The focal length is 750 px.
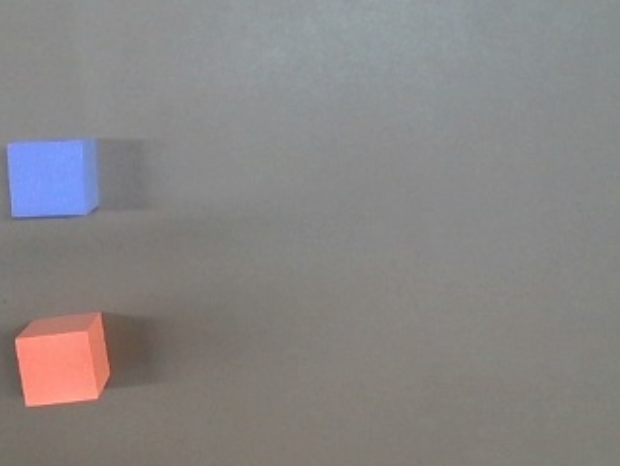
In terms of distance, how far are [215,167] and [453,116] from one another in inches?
8.36

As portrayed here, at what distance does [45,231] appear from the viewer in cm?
64.6

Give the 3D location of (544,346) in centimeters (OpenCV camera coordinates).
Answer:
(21.3, 10.3, 70.4)

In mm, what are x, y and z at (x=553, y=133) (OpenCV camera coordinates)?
(211, -88, 669)

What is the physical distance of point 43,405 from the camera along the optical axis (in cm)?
67.5

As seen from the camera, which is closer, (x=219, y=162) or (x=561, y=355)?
(x=219, y=162)

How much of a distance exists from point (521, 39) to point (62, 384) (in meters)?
0.489

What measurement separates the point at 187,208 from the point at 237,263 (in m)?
0.067

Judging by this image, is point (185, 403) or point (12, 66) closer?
point (12, 66)

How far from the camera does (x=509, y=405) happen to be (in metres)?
0.712

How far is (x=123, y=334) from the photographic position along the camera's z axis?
67.0 centimetres

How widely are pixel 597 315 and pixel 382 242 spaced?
210 millimetres

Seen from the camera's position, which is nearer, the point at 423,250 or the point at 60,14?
the point at 60,14

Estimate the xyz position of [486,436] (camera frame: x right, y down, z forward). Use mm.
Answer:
(163, 190, 716)

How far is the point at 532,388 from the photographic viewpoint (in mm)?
711

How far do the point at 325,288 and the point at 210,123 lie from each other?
18.0 centimetres

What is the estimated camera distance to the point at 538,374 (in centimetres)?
70.9

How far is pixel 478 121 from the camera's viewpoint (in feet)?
2.170

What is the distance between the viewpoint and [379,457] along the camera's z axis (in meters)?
0.711

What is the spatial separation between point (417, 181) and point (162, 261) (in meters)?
0.238

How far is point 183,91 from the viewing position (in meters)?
0.635
